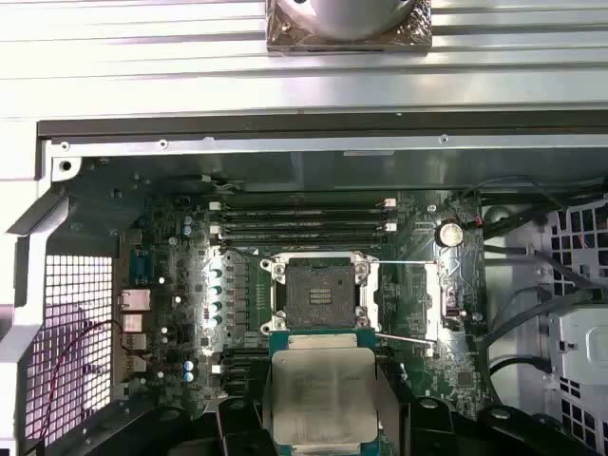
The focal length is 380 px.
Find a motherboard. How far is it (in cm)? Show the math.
Position in the image: (226, 270)
Edges: (121, 304), (484, 304)
Apparent size = 484 - 121 = 363 px
True size ≈ 30.1 cm
Depth = focal length * true size / apparent size = 380 * 30.1 / 363 = 31.5 cm
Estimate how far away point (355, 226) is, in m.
0.327
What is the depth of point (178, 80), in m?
0.369
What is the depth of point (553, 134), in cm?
18.2
